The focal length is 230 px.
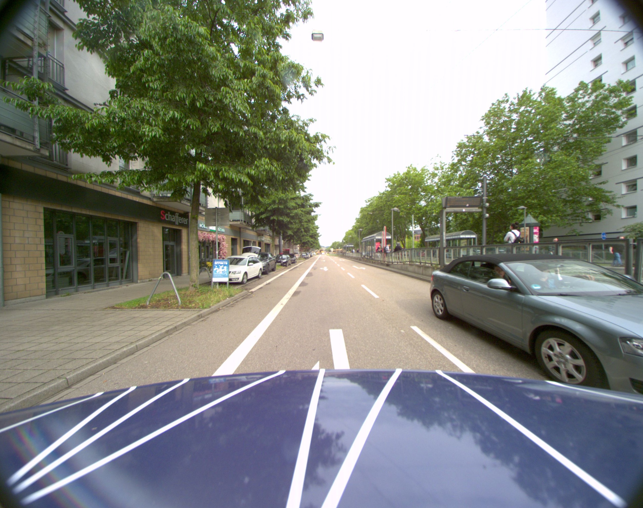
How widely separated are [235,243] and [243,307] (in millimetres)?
18019

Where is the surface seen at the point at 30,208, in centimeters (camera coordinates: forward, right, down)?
(701, -892, -140)

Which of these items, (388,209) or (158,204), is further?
(388,209)

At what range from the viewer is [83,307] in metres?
6.89

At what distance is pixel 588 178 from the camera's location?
24.3 meters

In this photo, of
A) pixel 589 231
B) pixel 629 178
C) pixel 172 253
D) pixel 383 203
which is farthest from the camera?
pixel 383 203

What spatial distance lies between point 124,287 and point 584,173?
41400 mm

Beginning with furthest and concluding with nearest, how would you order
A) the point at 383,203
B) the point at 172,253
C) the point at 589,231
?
1. the point at 383,203
2. the point at 589,231
3. the point at 172,253

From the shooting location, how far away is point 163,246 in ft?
43.7

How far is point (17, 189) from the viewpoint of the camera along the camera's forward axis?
261 inches

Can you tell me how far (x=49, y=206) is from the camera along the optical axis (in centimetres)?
744

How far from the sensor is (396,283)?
11.1m

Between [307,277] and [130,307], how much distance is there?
9961 millimetres

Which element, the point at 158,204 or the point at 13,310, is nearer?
the point at 13,310

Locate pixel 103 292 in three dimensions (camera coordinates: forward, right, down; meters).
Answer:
(9.32, -8.92, 1.60)

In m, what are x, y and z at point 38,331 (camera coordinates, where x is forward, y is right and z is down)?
(4.82, -6.00, 1.65)

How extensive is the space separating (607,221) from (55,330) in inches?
1830

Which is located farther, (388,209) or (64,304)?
(388,209)

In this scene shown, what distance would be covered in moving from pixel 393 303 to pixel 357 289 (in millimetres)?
2874

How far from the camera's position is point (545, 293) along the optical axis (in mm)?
3652

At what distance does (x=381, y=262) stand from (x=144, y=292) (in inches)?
681

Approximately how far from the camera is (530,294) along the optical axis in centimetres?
366

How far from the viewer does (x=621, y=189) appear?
26.0 metres
